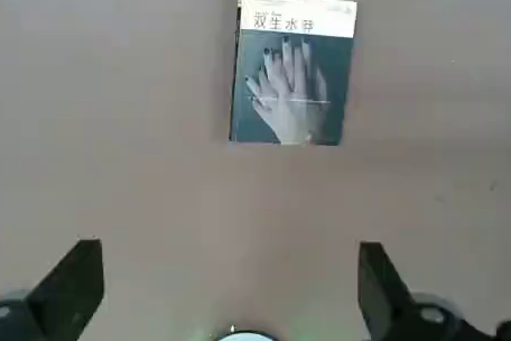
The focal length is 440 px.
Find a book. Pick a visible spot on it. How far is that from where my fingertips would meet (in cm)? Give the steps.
Where the fingertips would meet: pixel (233, 248), depth ≈ 15.6 cm
Book: pixel (295, 39), depth ≈ 60.7 cm
Forward = object depth - fingertip depth = 60.7 - 15.6 = 45.1 cm
Right of the fingertips ≈ 6.2 cm
Down from the fingertips ≈ -14.4 cm
Distance = √(forward² + right² + down²) = √(45.1² + 6.2² + (-14.4)²) = 47.7 cm
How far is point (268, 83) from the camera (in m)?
0.614
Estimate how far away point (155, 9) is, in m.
0.626
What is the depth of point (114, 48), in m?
0.637
